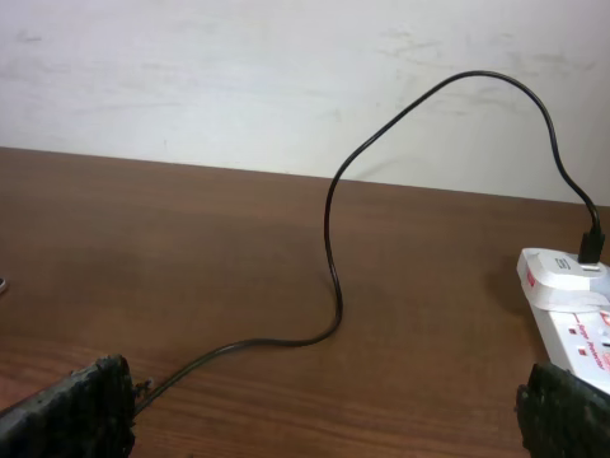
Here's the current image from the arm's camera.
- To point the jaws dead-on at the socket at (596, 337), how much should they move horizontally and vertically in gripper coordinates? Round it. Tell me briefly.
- Move 20cm to the right and 14cm down.
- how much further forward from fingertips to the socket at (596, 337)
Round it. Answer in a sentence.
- The axial distance from the jaws to the socket at (596, 337) is 18cm.
